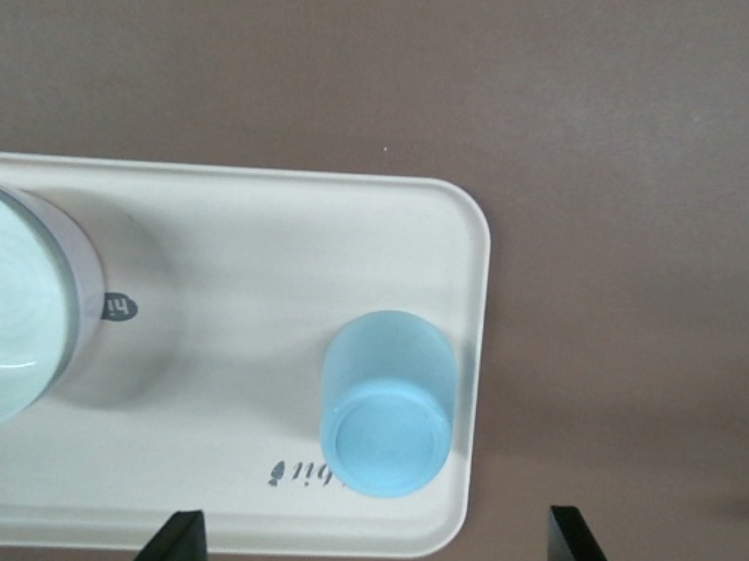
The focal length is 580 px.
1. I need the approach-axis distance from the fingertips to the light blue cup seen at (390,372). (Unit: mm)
90 millimetres.
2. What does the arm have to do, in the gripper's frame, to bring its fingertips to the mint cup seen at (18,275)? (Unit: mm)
187 millimetres left, 64 millimetres up, 125 millimetres forward.
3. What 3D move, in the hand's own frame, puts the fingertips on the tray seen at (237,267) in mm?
85 millimetres left, 67 millimetres up, 150 millimetres forward.
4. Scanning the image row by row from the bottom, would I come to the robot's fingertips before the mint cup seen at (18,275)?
Yes.
